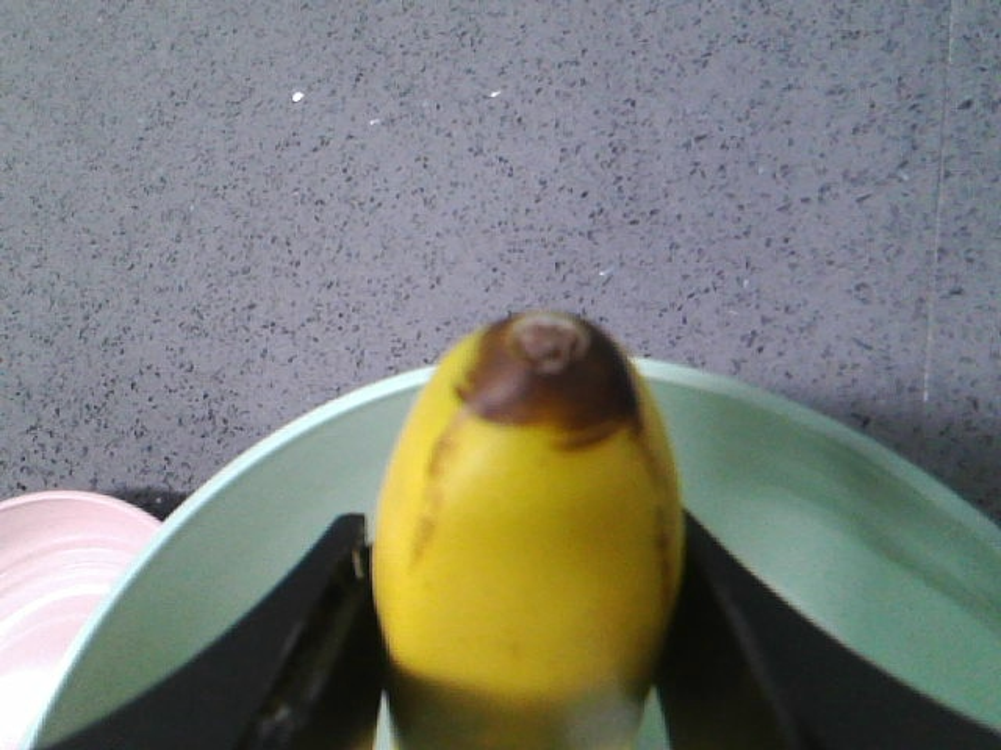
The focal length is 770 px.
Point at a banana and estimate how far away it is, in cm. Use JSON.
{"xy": [526, 547], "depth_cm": 7.9}
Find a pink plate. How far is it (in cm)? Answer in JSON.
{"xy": [68, 542], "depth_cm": 26.5}
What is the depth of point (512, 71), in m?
0.31
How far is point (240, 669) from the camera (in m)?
0.07
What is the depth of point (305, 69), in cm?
35.4
